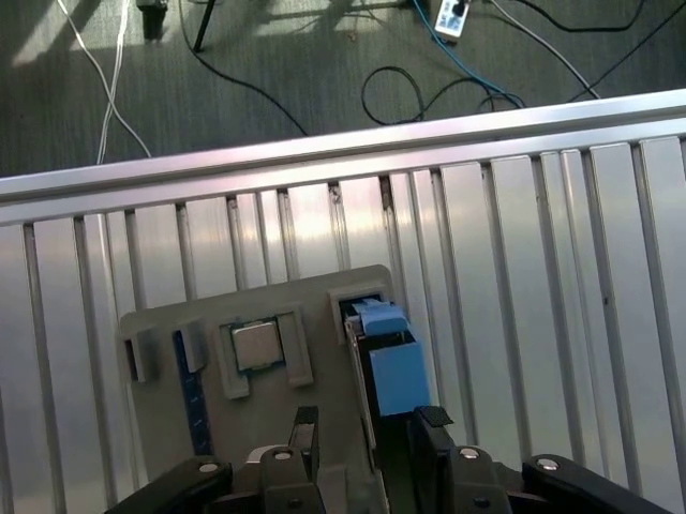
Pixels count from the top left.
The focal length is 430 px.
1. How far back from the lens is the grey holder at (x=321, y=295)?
It's about 31.8cm away.
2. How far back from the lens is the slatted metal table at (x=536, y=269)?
It's about 32.9cm away.
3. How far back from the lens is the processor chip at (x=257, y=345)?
It's about 30.7cm away.
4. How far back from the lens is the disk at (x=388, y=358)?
It's about 16.7cm away.
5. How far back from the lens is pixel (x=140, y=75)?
It's about 117.6cm away.
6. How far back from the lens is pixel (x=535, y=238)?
It's about 32.9cm away.
